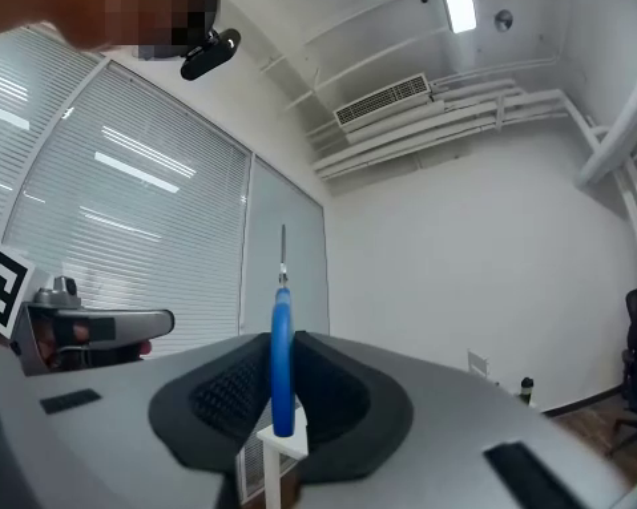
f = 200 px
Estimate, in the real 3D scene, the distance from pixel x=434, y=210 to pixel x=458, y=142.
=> About 0.86 m
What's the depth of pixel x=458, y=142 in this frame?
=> About 1.85 m
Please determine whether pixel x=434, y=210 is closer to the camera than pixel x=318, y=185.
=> Yes
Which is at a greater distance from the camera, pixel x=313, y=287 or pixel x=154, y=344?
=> Pixel x=313, y=287
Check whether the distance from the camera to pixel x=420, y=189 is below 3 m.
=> Yes
